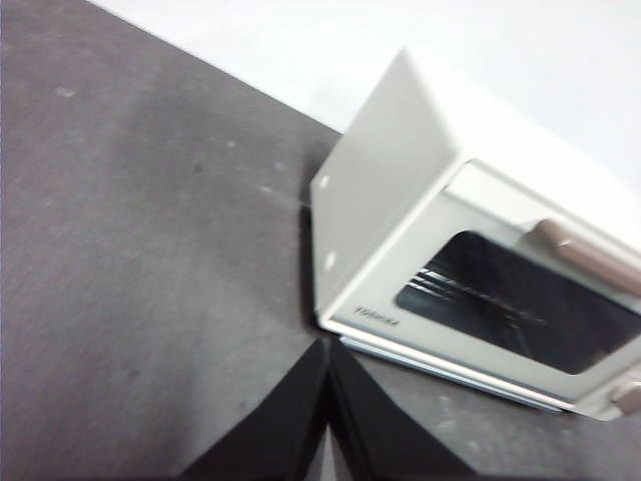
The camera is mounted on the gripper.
**I need the distance from the fingertips to the handle near (568, 246). Tell me briefly.**
Roughly 8.8 inches.

